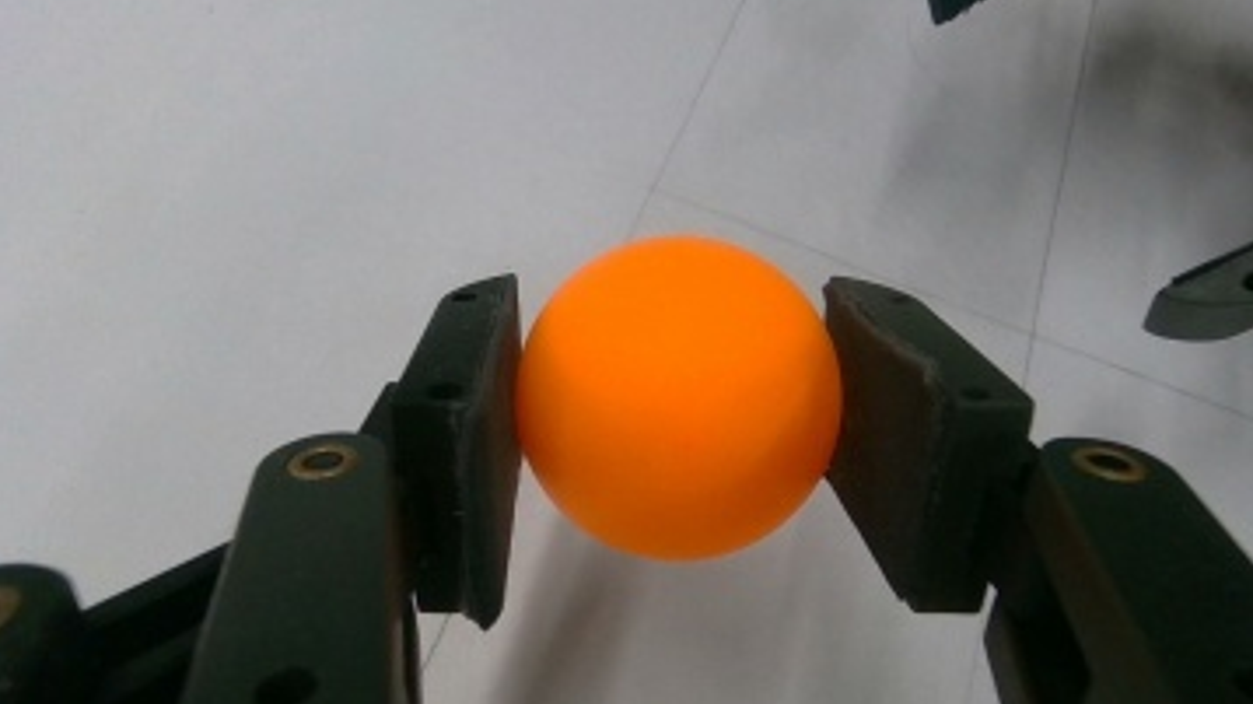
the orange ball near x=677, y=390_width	1.5in
